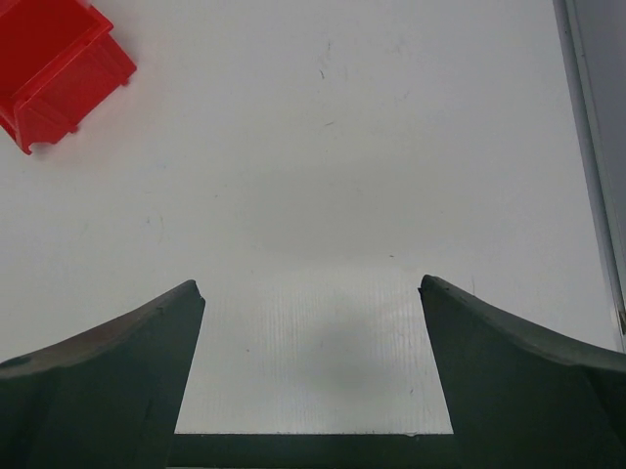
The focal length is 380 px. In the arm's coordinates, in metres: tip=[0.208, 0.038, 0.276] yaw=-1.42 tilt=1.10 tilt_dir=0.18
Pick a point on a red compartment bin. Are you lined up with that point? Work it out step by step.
Red compartment bin: pixel (42, 82)
Where the gripper would land if lowered straight down: (330, 310)
Error right in the picture ≈ -0.305 m
Error up in the picture ≈ 0.241 m
Picture right, in the arm's axes = (cos(yaw), sin(yaw)) = (cos(-1.42), sin(-1.42)) = (0.150, -0.989)
Picture up, in the arm's axes = (-sin(yaw), cos(yaw)) = (0.989, 0.150)
Move = error right × picture right + error up × picture up = -0.305 × (0.150, -0.989) + 0.241 × (0.989, 0.150) = (0.193, 0.338) m
New position = tip + move = (0.208, 0.038) + (0.193, 0.338) = (0.401, 0.376) m
Distance to move = √(0.193² + 0.338²) = 0.389 m
Lined up (within 0.02 m)? 0.389 ≥ 0.02, so no
